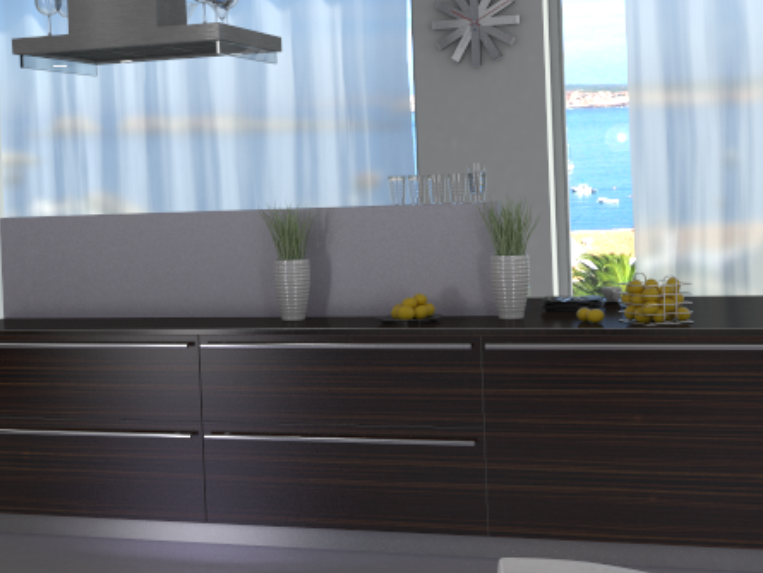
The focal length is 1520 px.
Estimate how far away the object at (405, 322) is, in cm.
590.7
